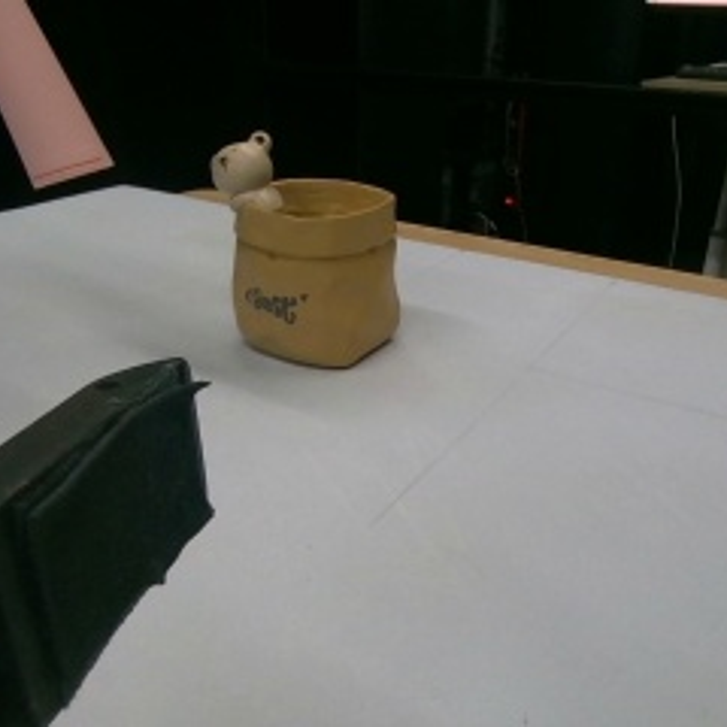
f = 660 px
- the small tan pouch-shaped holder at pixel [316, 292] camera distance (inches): 12
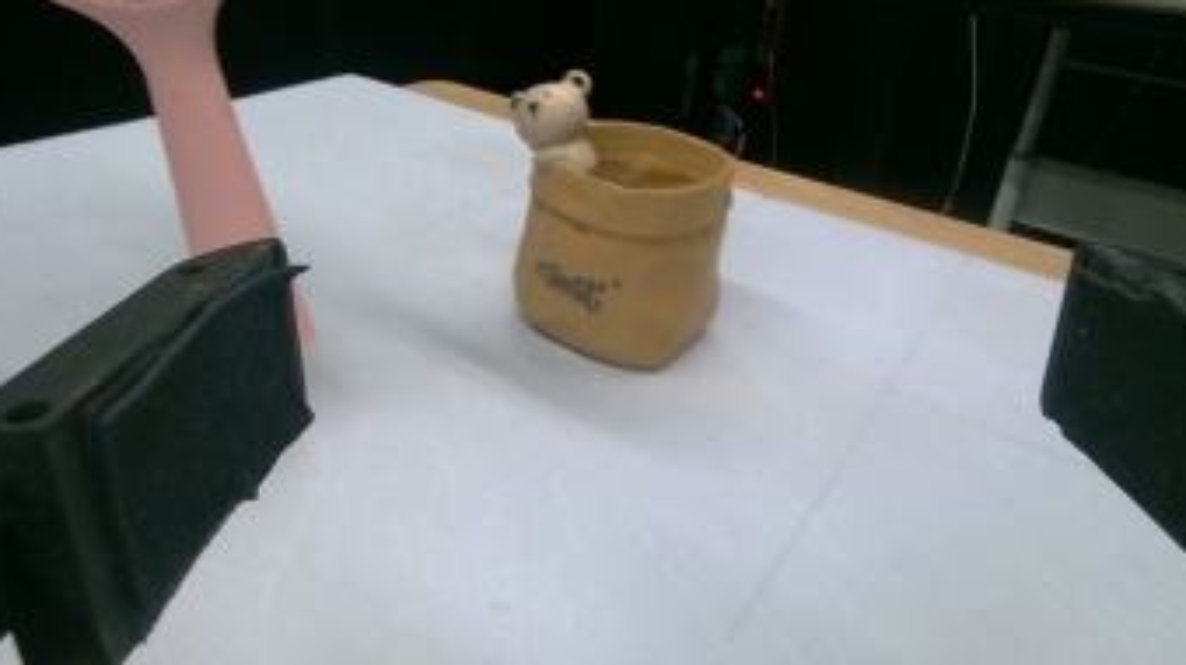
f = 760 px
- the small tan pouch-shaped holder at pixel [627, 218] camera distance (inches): 11
